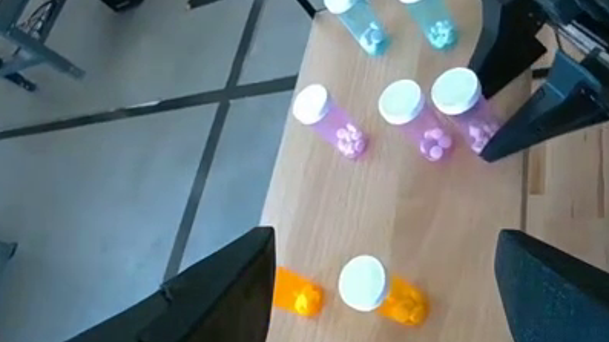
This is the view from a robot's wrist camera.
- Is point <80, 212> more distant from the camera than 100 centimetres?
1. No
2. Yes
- 2
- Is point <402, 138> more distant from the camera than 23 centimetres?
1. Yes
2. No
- 1
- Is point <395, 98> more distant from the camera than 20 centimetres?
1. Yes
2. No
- 1
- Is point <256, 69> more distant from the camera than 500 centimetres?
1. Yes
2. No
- 2
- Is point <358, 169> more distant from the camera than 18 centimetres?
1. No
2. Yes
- 2
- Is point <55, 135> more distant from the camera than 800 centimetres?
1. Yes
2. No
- 2
